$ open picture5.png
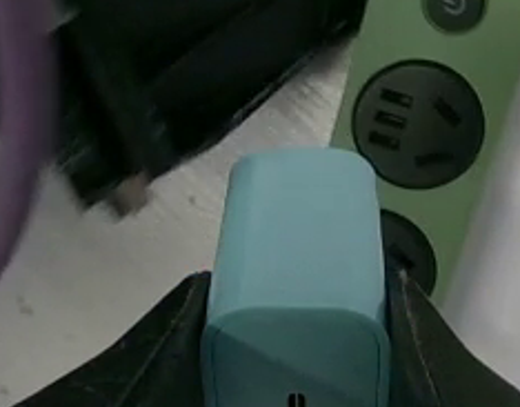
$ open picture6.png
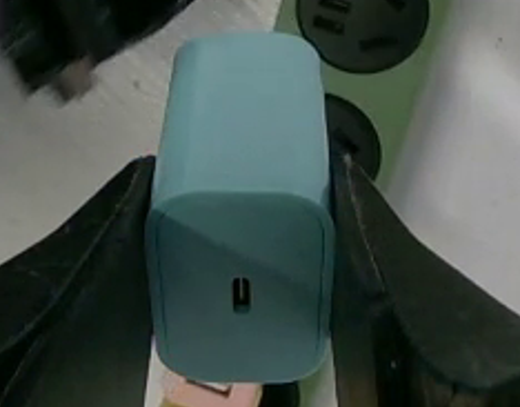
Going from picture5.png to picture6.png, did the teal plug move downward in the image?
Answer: No.
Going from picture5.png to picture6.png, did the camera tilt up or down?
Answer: Down.
